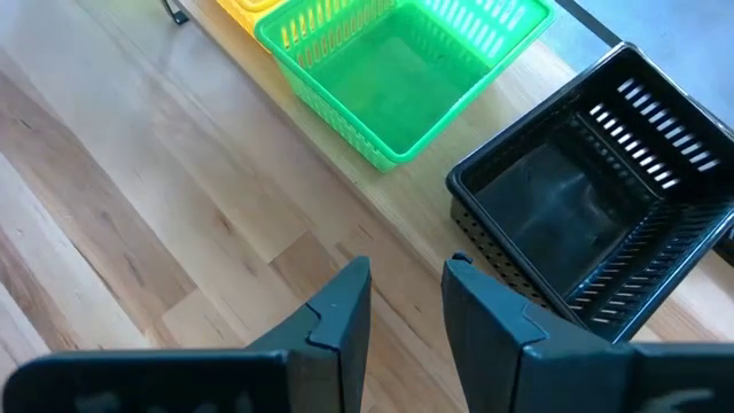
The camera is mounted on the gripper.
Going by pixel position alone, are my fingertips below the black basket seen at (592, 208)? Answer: Yes
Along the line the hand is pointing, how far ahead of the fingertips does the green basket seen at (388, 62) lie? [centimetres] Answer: 20 cm
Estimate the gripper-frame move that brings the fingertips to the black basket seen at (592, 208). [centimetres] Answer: Right by 15 cm; down by 4 cm; forward by 15 cm
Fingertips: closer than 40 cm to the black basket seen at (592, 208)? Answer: Yes
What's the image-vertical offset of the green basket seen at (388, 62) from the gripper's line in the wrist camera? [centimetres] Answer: Up by 6 cm
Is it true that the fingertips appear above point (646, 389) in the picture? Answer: Yes
